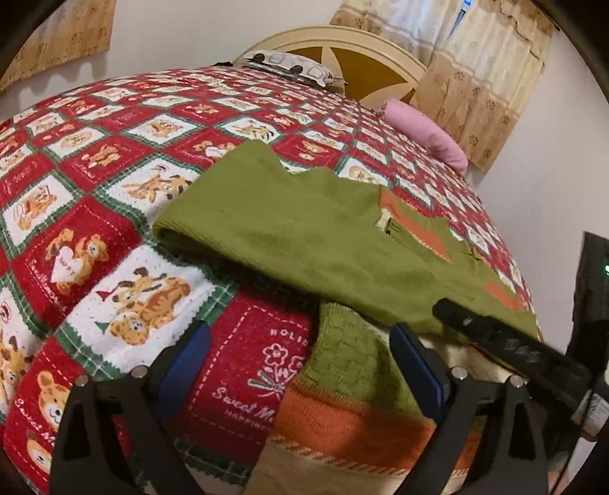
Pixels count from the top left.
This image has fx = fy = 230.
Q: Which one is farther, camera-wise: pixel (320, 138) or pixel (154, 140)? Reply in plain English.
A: Pixel (320, 138) is farther.
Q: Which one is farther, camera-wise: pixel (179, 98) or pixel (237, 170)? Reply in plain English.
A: Pixel (179, 98) is farther.
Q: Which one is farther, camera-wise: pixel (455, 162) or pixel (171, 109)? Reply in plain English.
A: Pixel (455, 162) is farther.
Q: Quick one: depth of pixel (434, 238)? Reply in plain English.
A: Estimated at 27.3 centimeters.
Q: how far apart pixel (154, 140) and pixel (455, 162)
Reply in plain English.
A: Close to 126.5 centimeters.
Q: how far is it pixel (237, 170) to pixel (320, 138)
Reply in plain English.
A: Roughly 28.1 centimeters in a straight line.
